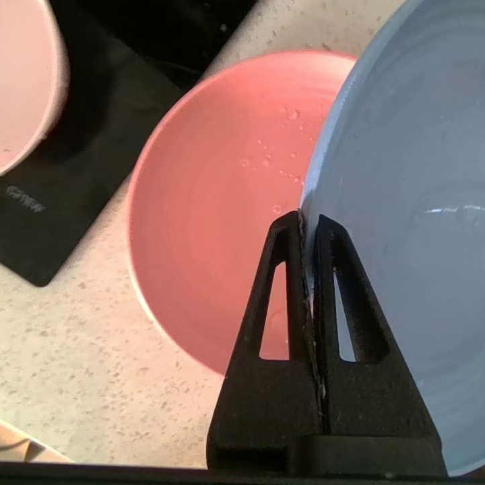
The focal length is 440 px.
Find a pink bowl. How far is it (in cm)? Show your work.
Pixel: (223, 162)
Opposite edges: (156, 322), (274, 54)
Apparent size = sqrt((274 - 156)^2 + (322 - 54)^2) = 293 px
Real size: about 16.2 cm
Depth = focal length * real size / apparent size = 440 * 16.2 / 293 = 24.3 cm
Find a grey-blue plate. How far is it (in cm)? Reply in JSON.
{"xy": [471, 176], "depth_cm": 18.7}
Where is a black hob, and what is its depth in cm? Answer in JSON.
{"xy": [142, 46], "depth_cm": 24.2}
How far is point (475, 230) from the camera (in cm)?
19.7
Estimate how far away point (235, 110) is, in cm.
24.7
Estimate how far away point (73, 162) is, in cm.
25.3
